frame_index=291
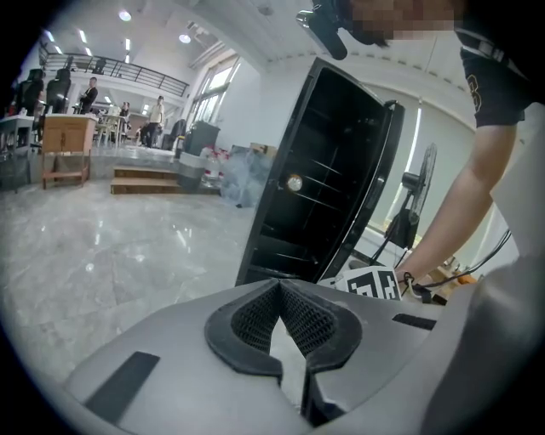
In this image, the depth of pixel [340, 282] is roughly 0.20m.
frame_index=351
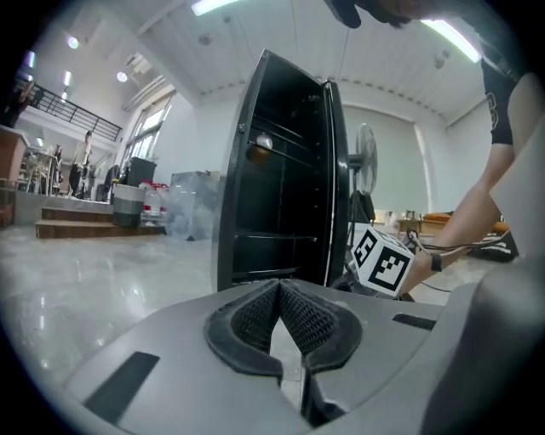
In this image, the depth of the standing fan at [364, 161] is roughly 1.15m.
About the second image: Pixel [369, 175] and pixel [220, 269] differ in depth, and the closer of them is pixel [220, 269].
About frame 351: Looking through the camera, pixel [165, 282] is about 0.42m away.
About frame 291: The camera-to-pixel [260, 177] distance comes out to 1.71m.
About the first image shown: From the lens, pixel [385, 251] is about 1.28m away.
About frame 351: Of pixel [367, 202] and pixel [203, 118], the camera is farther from pixel [203, 118].
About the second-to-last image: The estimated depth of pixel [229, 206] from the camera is 1.61m.
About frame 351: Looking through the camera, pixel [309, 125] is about 0.55m away.
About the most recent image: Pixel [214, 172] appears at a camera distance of 1.83m.
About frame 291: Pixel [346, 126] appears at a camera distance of 0.54m.
